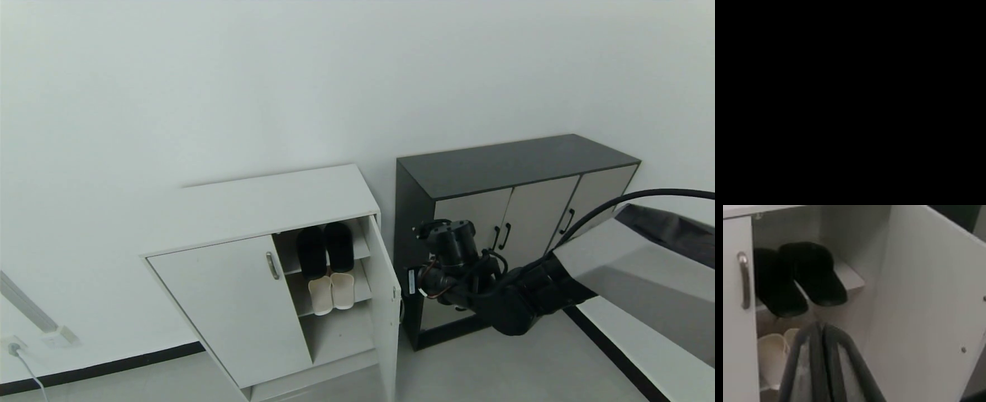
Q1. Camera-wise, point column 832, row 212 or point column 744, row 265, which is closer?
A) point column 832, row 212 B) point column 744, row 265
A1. B

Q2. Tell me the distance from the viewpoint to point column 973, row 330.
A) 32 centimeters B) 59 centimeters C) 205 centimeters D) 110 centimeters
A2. B

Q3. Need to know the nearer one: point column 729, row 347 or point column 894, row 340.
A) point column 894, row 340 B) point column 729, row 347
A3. B

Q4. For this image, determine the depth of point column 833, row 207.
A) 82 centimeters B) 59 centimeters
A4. A

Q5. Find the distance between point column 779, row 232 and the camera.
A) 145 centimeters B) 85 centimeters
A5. B

